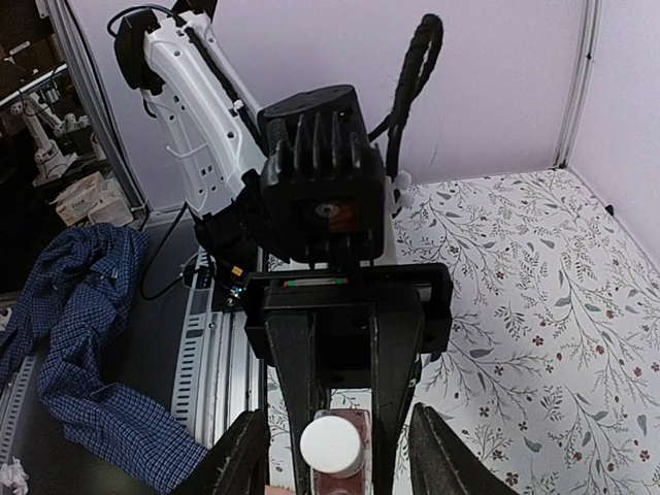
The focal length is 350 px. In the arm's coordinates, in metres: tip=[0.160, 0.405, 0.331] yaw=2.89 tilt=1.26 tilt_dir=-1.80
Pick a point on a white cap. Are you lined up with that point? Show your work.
White cap: at (331, 442)
Spot straight below the gripper: (336, 425)
Gap right in the image ≈ -0.001 m
Gap up in the image ≈ -0.008 m
Image right, in the arm's axes = (cos(yaw), sin(yaw)) = (cos(2.89), sin(2.89)) = (-0.969, 0.249)
Image up, in the arm's axes = (-sin(yaw), cos(yaw)) = (-0.249, -0.969)
Move = gap right · image right + gap up · image up = -0.001 · (-0.969, 0.249) + (-0.008) · (-0.249, -0.969) = (0.003, 0.008) m
New position = tip + move = (0.160, 0.405) + (0.003, 0.008) = (0.163, 0.413) m
Length of the move = √(0.003² + 0.008²) = 0.009 m
Lined up (within 0.02 m)? 0.009 < 0.02, so yes
